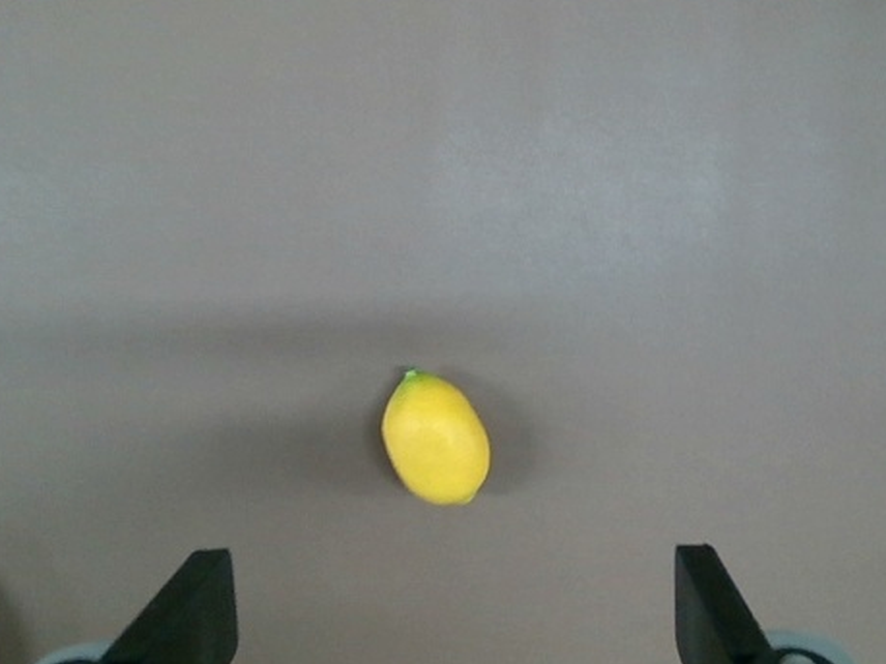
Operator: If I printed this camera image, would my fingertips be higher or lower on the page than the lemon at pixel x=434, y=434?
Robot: Lower.
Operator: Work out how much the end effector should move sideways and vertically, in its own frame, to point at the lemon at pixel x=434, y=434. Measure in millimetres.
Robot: 31 mm left, 69 mm down.
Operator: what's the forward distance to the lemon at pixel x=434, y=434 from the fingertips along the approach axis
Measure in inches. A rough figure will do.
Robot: 12 in.
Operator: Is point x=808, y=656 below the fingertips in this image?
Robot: Yes.
